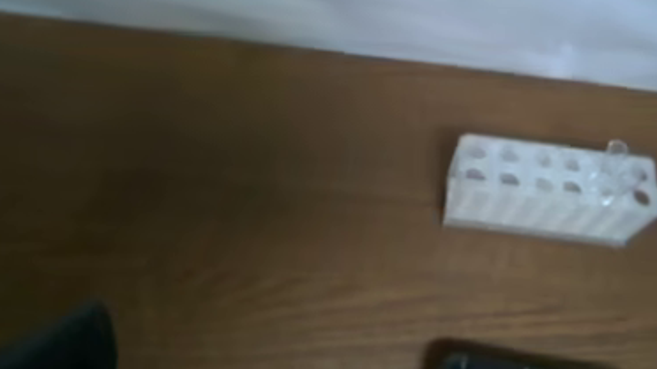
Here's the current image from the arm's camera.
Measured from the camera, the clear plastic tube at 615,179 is 503 millimeters away.
